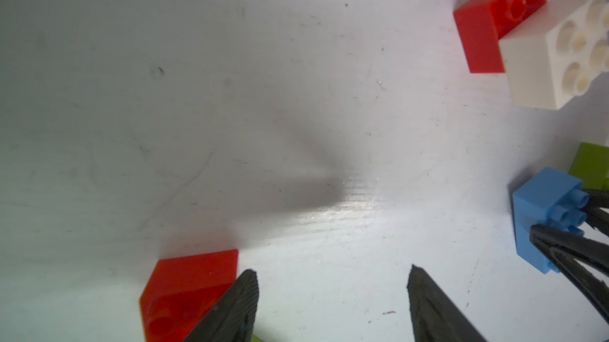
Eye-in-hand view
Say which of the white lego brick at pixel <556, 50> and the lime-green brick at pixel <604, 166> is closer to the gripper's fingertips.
the white lego brick
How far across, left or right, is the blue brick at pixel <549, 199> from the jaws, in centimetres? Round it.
right by 13 cm
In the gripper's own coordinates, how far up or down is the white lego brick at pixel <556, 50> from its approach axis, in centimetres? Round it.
up by 8 cm
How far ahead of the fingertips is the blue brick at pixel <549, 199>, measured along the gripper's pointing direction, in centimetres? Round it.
5 cm
